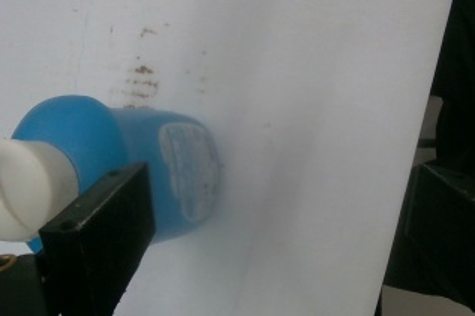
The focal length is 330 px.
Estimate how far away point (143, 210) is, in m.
0.095
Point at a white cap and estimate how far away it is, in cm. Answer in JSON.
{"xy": [11, 177], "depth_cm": 9.3}
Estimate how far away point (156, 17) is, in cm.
28.2
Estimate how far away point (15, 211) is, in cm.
9.5
